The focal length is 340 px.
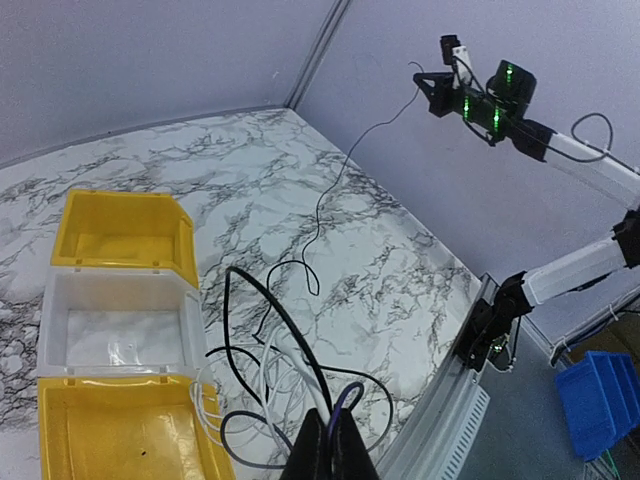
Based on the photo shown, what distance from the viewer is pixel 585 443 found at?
49.6cm

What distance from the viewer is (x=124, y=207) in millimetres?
385

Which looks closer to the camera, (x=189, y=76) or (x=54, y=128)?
(x=54, y=128)

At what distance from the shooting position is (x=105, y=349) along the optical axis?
0.318m

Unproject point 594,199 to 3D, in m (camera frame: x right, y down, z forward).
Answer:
(0.575, -0.101, 0.562)

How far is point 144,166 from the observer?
524 millimetres

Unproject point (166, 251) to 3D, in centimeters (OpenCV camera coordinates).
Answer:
(-22.5, 0.7, 43.9)

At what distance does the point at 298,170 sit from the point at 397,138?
27.9 centimetres

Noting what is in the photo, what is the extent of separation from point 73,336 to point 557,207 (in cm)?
88.5

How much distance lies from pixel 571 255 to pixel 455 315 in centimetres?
25.7

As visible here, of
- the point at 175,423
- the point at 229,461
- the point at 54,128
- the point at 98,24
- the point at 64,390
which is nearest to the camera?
the point at 64,390

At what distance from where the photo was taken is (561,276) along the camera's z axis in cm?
46.9

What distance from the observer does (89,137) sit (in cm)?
50.6

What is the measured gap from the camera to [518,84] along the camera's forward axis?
0.442 m

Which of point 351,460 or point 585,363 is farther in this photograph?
point 585,363

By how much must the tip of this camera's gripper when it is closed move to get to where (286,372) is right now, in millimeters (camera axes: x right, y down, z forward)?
(-52, 108, 317)

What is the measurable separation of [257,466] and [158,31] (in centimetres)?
68.9

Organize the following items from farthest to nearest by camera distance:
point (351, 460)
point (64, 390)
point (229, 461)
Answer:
1. point (229, 461)
2. point (64, 390)
3. point (351, 460)

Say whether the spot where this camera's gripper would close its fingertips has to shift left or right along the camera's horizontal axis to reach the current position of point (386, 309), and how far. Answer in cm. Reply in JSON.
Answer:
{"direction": "right", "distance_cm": 10.1}

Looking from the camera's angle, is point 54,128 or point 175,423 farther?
point 54,128

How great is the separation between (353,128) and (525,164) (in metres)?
0.454

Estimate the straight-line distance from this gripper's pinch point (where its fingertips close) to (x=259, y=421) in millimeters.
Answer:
310

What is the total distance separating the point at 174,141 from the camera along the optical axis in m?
0.600

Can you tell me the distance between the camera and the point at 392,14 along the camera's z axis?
2.246ft

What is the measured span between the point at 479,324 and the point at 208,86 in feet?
2.517

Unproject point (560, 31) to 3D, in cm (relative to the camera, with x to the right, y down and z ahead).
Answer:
(47.8, -43.8, 47.6)

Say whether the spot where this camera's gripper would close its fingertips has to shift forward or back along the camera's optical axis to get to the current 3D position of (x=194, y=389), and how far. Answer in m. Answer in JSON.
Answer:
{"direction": "forward", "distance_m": 0.202}
